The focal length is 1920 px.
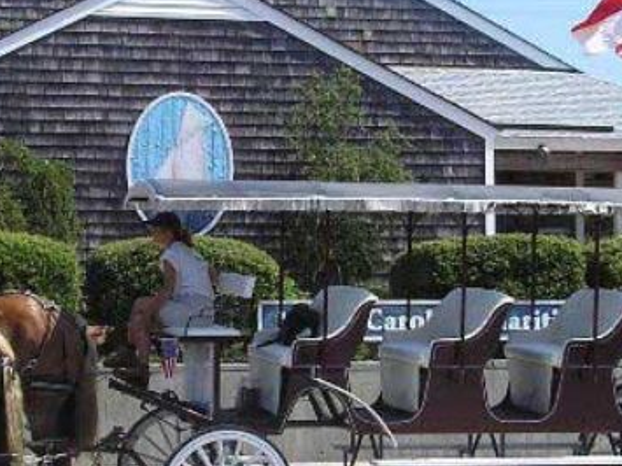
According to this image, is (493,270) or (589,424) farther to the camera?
(493,270)

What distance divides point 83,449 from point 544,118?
16166 mm

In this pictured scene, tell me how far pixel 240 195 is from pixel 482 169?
47.5ft

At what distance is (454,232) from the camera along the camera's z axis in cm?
2604

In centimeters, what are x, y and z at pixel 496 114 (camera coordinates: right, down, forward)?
(265, -169, 2751)

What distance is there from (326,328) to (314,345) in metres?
0.15

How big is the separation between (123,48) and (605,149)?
6.90 metres

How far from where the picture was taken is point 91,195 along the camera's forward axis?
25.5 m

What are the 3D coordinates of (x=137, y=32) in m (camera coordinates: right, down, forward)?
(-2.34, -2.71, 25.88)

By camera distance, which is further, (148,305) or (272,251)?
(272,251)

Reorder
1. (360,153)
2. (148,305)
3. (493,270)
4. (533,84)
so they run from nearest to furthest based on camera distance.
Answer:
(148,305), (493,270), (360,153), (533,84)

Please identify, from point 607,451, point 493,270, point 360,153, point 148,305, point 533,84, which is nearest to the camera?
point 148,305

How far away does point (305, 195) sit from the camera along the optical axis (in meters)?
12.3

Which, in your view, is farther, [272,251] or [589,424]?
[272,251]

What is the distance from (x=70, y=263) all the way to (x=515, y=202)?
7976mm

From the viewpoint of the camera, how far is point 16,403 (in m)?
12.0

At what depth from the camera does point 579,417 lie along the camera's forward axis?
1288cm

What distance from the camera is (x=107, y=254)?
803 inches

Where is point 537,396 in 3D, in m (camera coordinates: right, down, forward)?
(1.55, 1.12, 13.25)

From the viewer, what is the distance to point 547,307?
19295 millimetres

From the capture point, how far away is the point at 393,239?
82.3ft

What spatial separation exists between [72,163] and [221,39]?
2694 mm

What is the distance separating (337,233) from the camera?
24.1 metres
